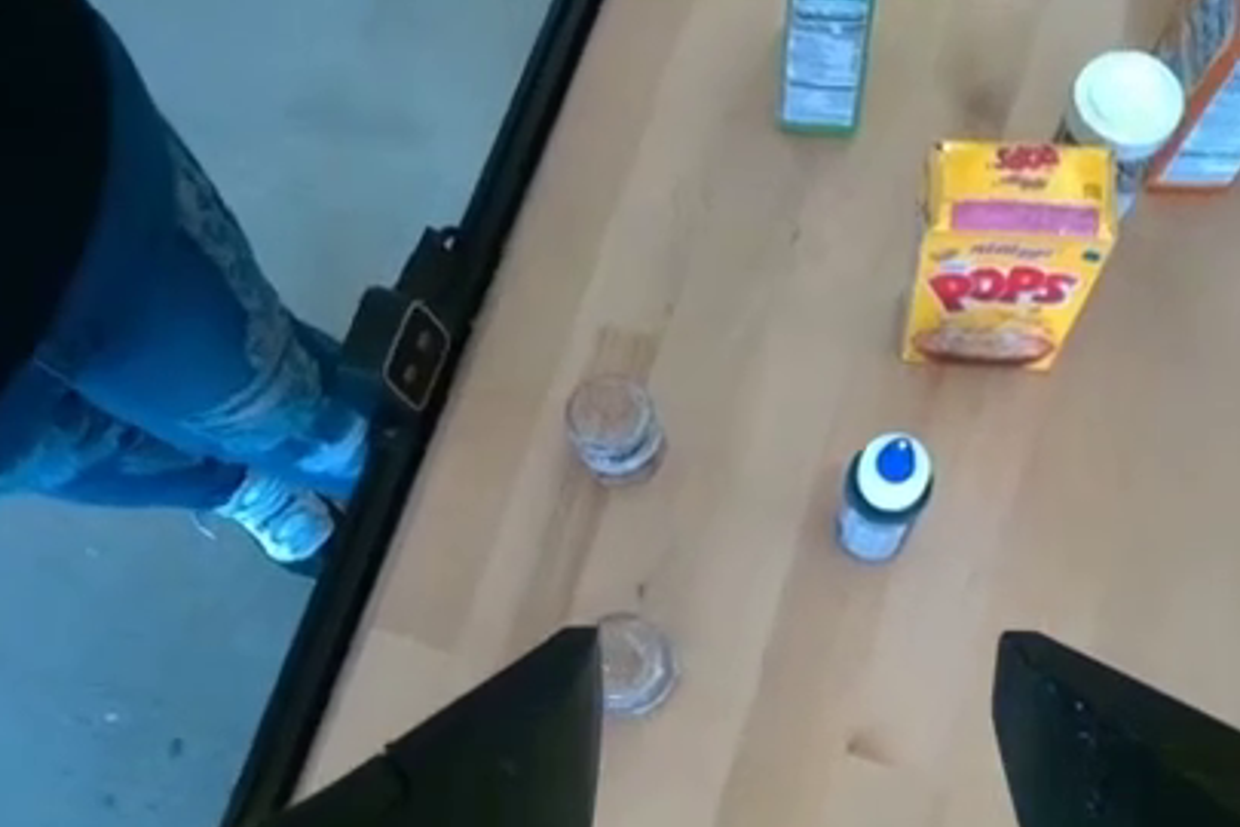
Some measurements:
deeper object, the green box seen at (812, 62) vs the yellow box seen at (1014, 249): green box
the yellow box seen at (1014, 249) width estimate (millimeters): 70
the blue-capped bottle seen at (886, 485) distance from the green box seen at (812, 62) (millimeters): 227
